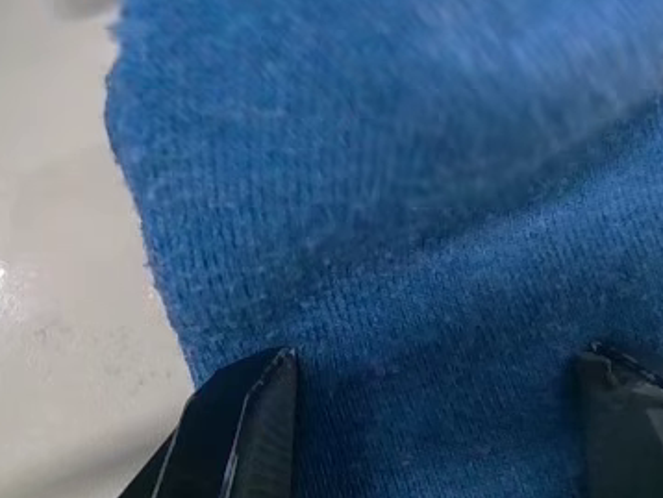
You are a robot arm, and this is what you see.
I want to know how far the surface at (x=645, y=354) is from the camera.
Roughly 84 mm.
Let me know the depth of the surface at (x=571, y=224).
Depth: 99 mm.
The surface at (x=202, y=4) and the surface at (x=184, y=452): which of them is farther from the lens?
I think the surface at (x=202, y=4).
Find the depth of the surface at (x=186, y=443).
The camera is 76 mm from the surface at (x=186, y=443).
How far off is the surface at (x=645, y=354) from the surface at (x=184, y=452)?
I'd say 54 mm.
